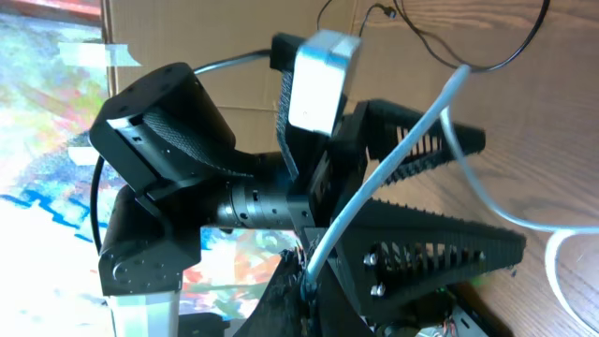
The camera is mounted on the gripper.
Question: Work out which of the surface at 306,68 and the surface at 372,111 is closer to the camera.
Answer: From the camera's viewpoint, the closer of the surface at 306,68 and the surface at 372,111 is the surface at 306,68.

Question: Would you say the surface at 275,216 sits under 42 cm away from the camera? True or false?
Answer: true

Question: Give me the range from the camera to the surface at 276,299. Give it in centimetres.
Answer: From the viewpoint of this photo, the surface at 276,299 is 6.4 cm away.

